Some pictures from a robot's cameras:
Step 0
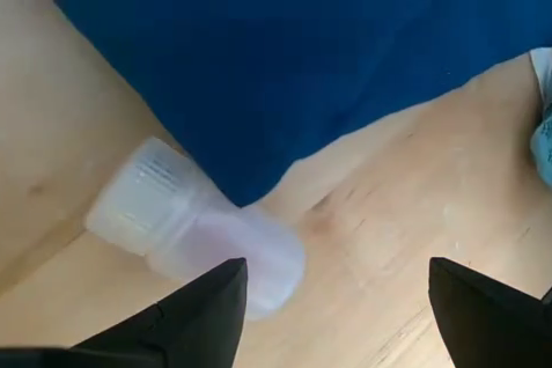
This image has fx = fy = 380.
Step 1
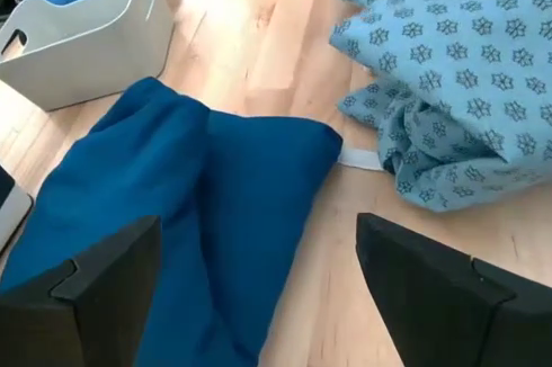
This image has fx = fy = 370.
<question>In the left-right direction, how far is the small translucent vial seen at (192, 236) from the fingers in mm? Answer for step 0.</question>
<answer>Left by 47 millimetres.</answer>
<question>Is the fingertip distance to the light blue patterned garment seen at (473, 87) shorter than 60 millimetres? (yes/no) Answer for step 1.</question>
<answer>No.</answer>
